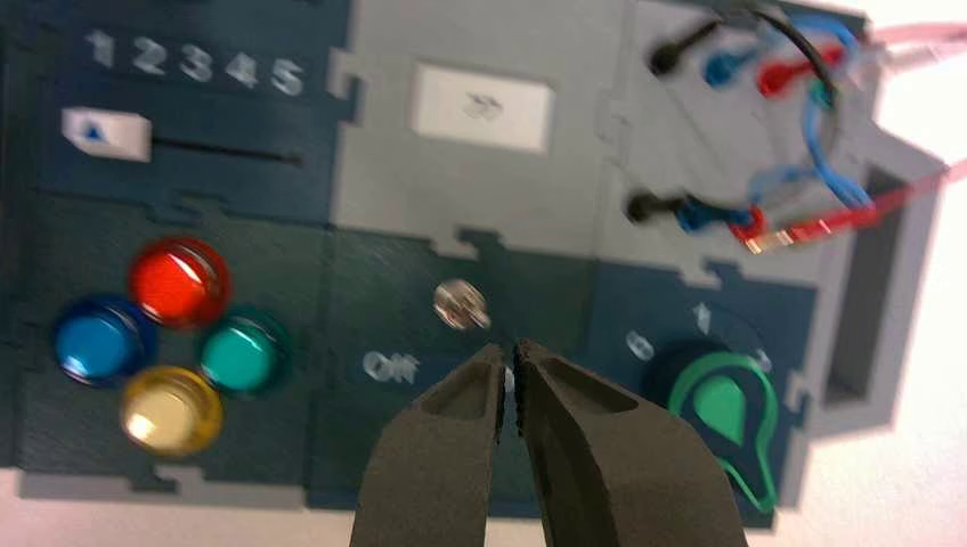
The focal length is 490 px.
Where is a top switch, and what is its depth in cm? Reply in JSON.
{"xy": [462, 303], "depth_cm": 18.3}
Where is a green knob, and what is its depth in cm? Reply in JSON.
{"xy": [721, 406], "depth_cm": 17.7}
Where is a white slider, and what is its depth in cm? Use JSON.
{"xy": [105, 132], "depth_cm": 14.9}
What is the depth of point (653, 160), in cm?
18.7
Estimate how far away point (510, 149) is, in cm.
18.1
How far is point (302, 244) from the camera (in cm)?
17.5
